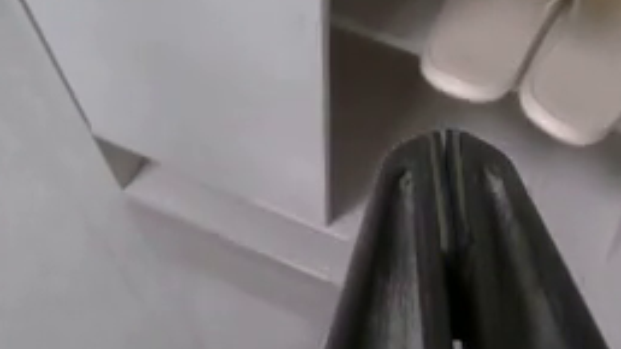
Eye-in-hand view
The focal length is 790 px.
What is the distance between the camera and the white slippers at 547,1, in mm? 599 mm
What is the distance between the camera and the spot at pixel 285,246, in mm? 944 mm
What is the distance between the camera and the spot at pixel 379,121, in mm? 833 mm
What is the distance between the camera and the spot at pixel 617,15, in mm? 574 mm
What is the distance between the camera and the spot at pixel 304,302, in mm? 913 mm
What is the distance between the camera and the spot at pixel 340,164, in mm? 837 mm
